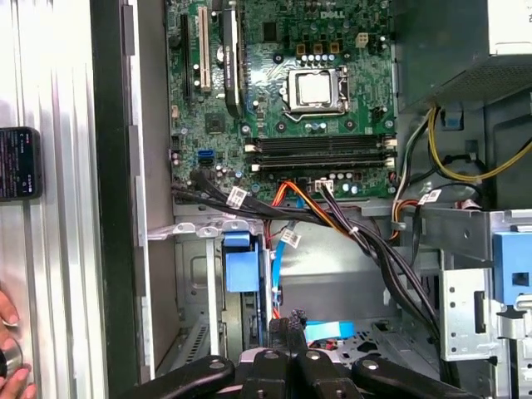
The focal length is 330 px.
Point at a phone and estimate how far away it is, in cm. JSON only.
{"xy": [17, 162], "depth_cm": 35.5}
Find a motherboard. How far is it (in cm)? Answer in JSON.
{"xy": [283, 82], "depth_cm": 35.6}
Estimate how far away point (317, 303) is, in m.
0.376
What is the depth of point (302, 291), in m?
0.376
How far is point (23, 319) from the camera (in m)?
0.370
